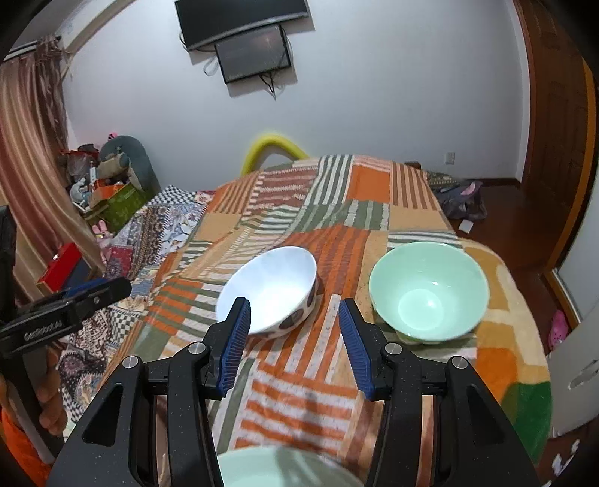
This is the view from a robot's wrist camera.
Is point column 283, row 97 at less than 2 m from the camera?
yes
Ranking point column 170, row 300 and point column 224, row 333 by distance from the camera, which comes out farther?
point column 170, row 300
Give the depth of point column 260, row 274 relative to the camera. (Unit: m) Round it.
0.34 m
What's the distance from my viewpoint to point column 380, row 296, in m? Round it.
0.25 m
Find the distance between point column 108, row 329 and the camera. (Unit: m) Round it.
0.54 m
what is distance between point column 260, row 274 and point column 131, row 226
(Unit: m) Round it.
0.82 m
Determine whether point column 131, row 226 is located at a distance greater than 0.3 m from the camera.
yes
